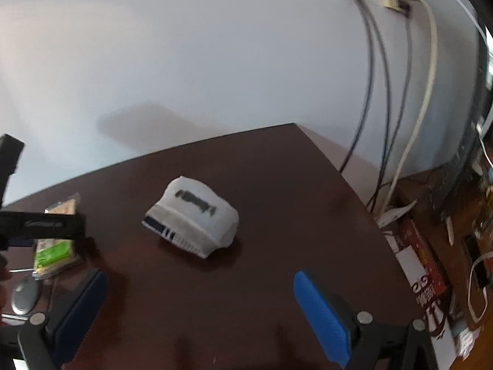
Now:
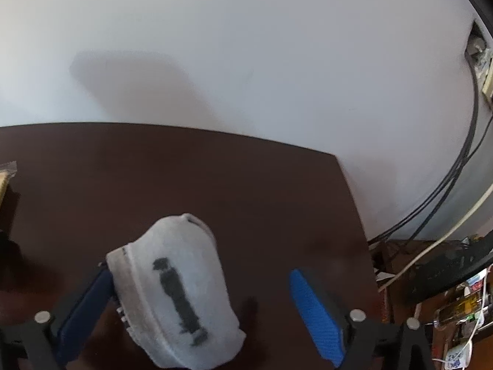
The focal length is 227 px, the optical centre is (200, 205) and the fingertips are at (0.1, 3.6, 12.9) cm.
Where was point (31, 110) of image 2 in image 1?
[81, 163]
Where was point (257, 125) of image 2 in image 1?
[229, 123]
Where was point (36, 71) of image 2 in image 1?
[77, 135]
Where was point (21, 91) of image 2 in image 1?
[69, 152]
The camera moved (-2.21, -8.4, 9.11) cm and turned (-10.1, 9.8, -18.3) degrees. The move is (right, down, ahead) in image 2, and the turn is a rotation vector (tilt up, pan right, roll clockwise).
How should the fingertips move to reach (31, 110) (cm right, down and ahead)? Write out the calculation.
Match in image 1: (81, 163)
Lens distortion: too large to triangulate
Estimated depth ≈ 19.0 cm
Right of the camera ≈ -19.5 cm
Down from the camera ≈ -11.0 cm
Offset = (right, down, depth) − fingertips = (-19.5, -11.0, 19.0) − (0.1, 3.6, 12.9) = (-19.6, -14.6, 6.1) cm
Between the fingers? no
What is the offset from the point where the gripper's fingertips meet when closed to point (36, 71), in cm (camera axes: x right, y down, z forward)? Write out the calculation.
Match in image 1: (77, 135)
Lens distortion: too large to triangulate
Estimated depth ≈ 15.1 cm
Right of the camera ≈ -16.4 cm
Down from the camera ≈ -13.4 cm
Offset = (right, down, depth) − fingertips = (-16.4, -13.4, 15.1) − (0.1, 3.6, 12.9) = (-16.5, -17.0, 2.2) cm
Between the fingers? no
